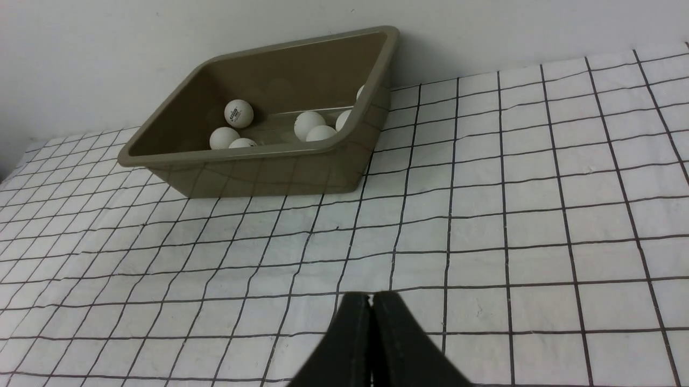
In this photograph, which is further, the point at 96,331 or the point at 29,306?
the point at 29,306

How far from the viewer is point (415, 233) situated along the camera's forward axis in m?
0.455

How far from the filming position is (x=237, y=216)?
1.849ft

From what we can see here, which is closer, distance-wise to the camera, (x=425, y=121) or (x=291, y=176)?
(x=291, y=176)

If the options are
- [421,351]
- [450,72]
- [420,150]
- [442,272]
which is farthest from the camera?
[450,72]

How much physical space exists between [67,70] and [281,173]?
0.483 metres

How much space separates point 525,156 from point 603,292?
170mm

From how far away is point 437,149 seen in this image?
0.534 meters

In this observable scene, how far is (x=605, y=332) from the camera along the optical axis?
33.4 cm

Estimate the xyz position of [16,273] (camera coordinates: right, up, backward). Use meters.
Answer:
(-0.436, -0.092, -0.631)

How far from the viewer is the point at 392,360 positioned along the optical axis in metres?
0.085

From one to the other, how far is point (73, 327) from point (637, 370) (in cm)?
52.0

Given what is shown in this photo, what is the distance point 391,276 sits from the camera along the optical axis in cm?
42.7

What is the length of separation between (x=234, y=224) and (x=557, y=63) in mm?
422

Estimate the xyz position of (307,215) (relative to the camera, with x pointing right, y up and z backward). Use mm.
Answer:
(-51, -15, -524)

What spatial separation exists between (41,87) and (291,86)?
1.500 ft

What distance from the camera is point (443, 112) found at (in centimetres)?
58.3

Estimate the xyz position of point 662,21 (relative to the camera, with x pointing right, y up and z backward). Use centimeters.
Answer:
(33.0, 19.5, -52.4)

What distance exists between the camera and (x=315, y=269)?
46.4 centimetres

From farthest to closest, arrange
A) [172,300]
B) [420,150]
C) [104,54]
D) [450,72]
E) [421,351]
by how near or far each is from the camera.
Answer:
[104,54] → [450,72] → [420,150] → [172,300] → [421,351]

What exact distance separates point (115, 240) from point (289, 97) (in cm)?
29.1

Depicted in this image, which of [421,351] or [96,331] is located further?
[96,331]

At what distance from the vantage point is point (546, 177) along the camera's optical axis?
454 mm
